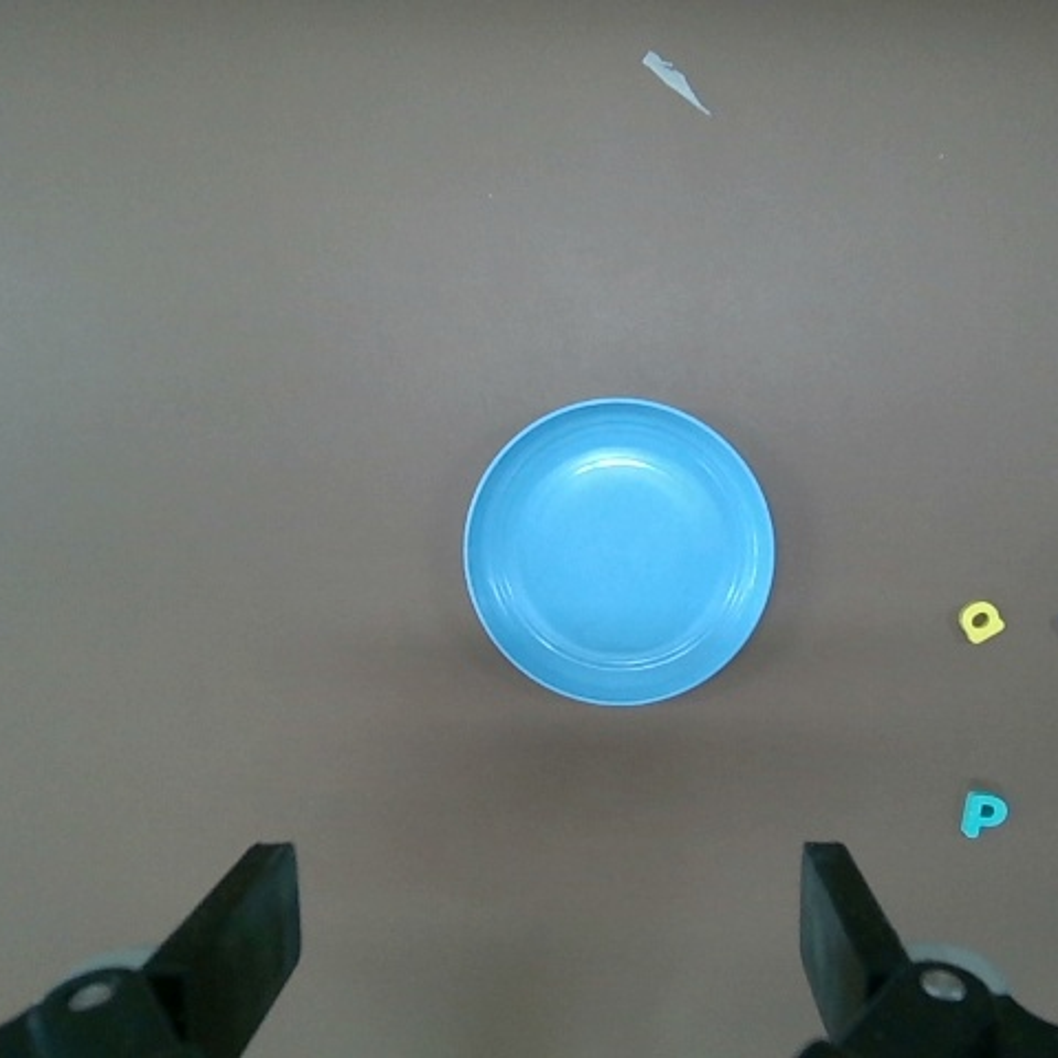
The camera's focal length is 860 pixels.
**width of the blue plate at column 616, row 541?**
around 19.7 centimeters

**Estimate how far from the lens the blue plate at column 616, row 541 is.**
around 56.3 centimeters

